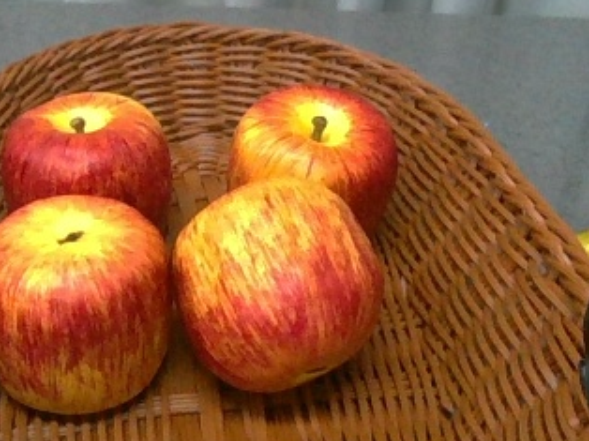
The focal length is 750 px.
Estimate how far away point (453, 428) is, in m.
0.25
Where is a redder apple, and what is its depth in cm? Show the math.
Position in the image: (72, 282)
Opposite edges: (71, 196), (71, 413)
Span in the image = 413 - 196 = 217 px
Actual span ~ 7.2 cm
Depth = focal length * actual span / span in the image = 750 * 7.2 / 217 = 24.9 cm
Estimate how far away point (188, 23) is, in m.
0.42
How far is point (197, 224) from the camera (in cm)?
24.9
